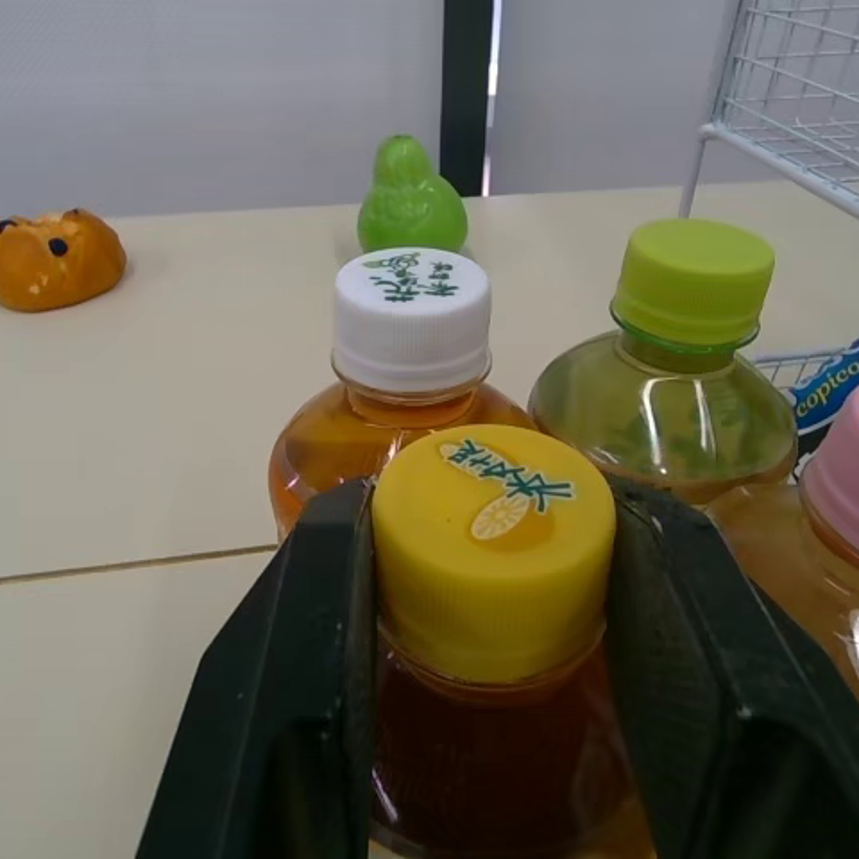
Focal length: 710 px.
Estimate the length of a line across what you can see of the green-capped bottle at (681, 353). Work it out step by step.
Physical size ≈ 4.9 cm
Opposite edges: (610, 307), (793, 427)
Apparent size = √((793 − 610)² + (427 − 307)²) = 219 px
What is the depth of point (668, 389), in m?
0.150
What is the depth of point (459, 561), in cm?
7.8
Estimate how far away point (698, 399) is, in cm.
14.9
